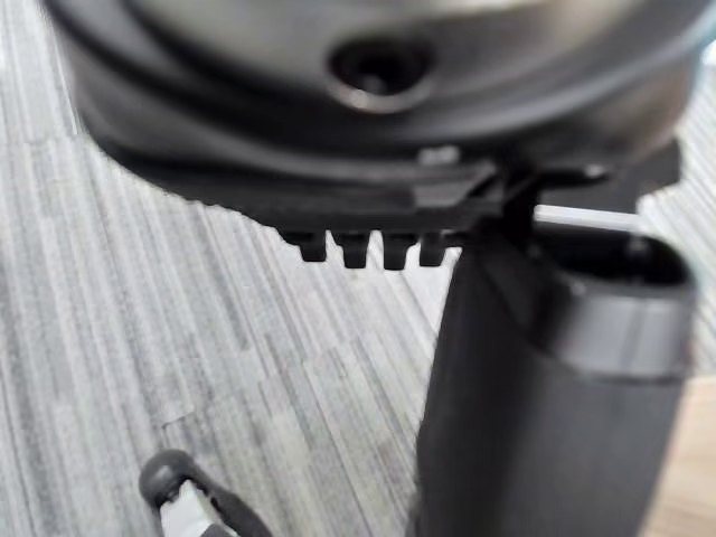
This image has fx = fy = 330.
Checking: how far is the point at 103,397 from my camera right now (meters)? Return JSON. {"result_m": 0.400}
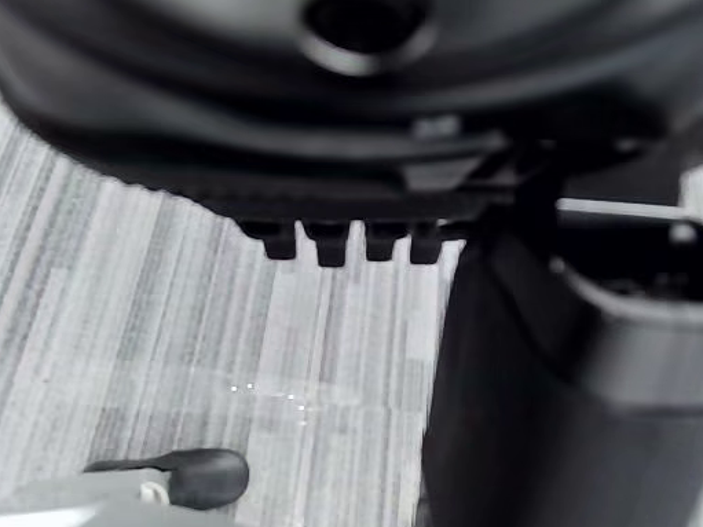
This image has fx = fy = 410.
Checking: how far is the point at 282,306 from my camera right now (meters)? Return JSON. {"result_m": 0.606}
